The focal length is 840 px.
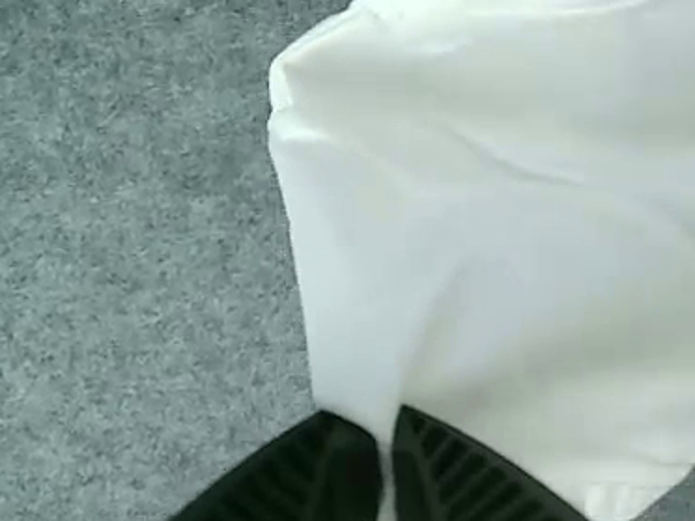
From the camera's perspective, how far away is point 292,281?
249 mm

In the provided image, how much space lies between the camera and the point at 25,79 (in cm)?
25.7

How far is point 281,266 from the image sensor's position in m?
0.249

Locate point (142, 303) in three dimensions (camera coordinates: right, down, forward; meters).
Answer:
(-0.060, 0.013, 0.258)

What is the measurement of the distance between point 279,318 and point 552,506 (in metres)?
0.157

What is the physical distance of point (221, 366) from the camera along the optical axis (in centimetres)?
25.6

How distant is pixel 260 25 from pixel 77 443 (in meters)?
0.137

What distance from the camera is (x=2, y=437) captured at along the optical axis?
27.0cm

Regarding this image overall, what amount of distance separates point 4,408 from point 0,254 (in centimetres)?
4.7

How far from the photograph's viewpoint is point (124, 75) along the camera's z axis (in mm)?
252

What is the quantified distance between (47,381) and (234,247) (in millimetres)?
72

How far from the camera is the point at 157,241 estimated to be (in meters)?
0.255

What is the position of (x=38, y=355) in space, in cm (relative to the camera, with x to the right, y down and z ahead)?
(-9.3, 2.9, 26.6)

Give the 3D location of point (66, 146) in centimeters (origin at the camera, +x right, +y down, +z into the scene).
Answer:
(-8.1, -3.3, 25.7)

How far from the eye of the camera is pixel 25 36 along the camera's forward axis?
25.6 cm

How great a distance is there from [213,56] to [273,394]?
100 millimetres

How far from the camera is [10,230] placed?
263mm
